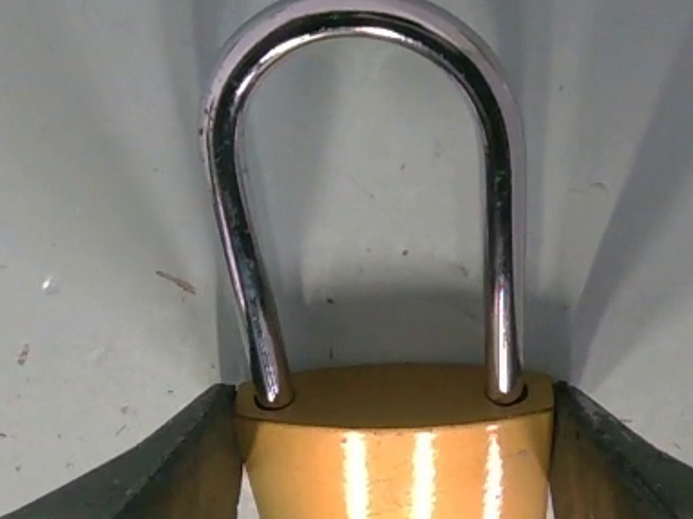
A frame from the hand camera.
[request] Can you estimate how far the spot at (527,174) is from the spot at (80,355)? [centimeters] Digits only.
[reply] 8.9
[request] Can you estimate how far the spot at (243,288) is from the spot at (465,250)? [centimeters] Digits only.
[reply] 3.7
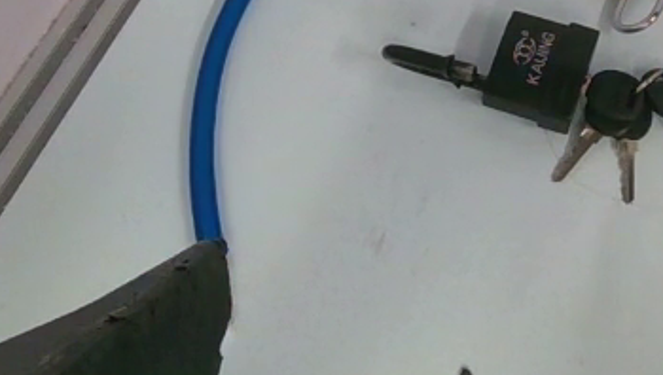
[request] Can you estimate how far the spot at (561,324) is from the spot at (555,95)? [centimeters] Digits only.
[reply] 11.3
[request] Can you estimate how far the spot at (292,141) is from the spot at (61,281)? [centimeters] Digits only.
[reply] 12.3
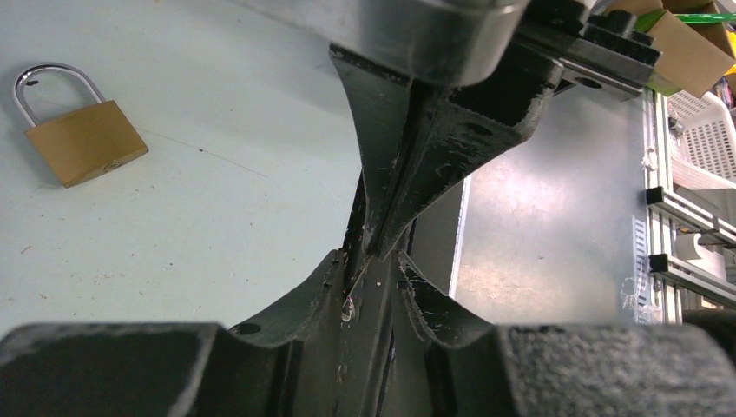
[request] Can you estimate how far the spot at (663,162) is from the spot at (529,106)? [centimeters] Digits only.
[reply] 81.1
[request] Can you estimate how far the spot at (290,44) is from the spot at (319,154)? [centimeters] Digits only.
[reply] 13.0
